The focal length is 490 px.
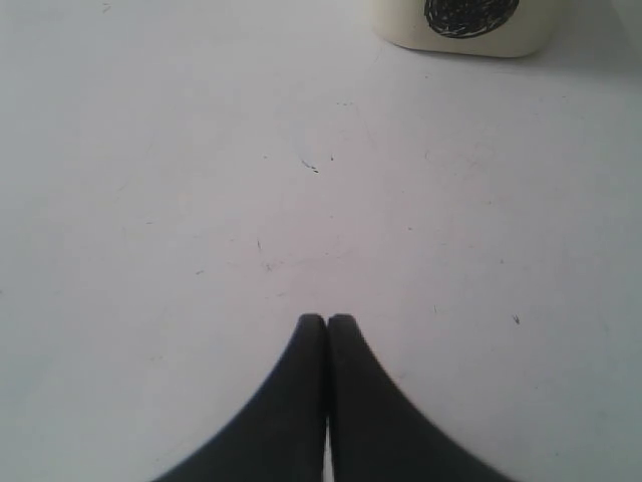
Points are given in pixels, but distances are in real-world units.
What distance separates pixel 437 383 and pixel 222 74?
0.27 metres

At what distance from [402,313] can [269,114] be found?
0.17 m

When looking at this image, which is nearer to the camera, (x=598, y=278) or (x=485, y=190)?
(x=598, y=278)

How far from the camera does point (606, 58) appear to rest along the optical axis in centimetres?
42.2

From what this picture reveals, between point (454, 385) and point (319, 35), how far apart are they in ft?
1.00

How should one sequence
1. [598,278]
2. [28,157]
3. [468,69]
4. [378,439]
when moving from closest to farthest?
[378,439] < [598,278] < [28,157] < [468,69]

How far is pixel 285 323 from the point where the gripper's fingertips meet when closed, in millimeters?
122

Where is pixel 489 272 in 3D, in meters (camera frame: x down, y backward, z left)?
(0.029, -0.266, -0.091)

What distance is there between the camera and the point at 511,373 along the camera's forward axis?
22.9cm

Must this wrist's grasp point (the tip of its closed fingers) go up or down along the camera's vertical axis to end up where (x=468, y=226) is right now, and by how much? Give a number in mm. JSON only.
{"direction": "up", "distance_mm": 27}

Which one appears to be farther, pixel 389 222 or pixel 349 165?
pixel 349 165

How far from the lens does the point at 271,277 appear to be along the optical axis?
255 millimetres

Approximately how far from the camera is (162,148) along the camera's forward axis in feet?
1.04

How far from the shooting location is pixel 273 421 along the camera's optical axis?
0.07 m

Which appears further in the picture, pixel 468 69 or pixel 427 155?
pixel 468 69

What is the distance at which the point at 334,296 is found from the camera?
250 millimetres

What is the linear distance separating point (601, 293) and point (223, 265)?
0.20m

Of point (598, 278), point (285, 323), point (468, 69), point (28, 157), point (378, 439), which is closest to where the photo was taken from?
point (378, 439)

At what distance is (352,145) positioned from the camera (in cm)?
32.8

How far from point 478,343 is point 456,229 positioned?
72mm

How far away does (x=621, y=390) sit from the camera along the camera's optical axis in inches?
8.98

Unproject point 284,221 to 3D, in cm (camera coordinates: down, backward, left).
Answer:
(0.1, -28.1, 2.0)

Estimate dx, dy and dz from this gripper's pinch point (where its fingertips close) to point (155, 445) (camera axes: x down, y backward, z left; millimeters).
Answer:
(59, -81, 67)

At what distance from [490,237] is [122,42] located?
12.40 inches

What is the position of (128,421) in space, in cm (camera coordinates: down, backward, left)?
(8.4, -20.6, 7.9)

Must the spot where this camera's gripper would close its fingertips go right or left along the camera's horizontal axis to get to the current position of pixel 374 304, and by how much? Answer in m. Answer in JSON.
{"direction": "right", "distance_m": 0.026}

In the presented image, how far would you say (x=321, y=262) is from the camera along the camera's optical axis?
10.38 inches
